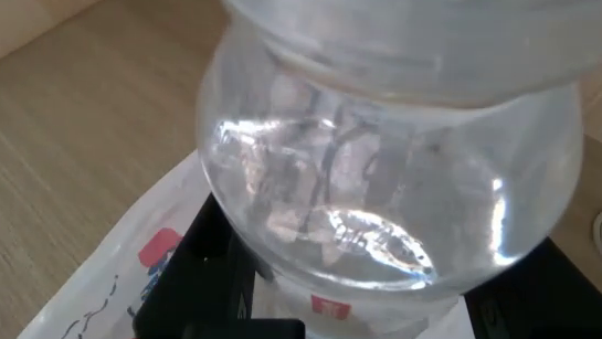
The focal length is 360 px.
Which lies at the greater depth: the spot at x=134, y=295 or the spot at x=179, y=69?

The spot at x=179, y=69 is the farther one.

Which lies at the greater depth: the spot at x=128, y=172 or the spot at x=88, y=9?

The spot at x=88, y=9 is the farther one.

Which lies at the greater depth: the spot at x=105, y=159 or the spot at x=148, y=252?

The spot at x=105, y=159 is the farther one.

